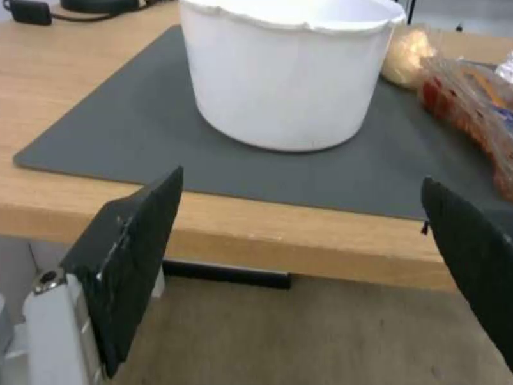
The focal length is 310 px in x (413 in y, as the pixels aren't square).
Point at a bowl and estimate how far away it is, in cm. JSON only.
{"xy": [284, 63], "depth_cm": 23.9}
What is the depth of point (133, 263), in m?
0.089
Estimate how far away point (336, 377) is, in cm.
98.9
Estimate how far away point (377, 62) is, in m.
0.279
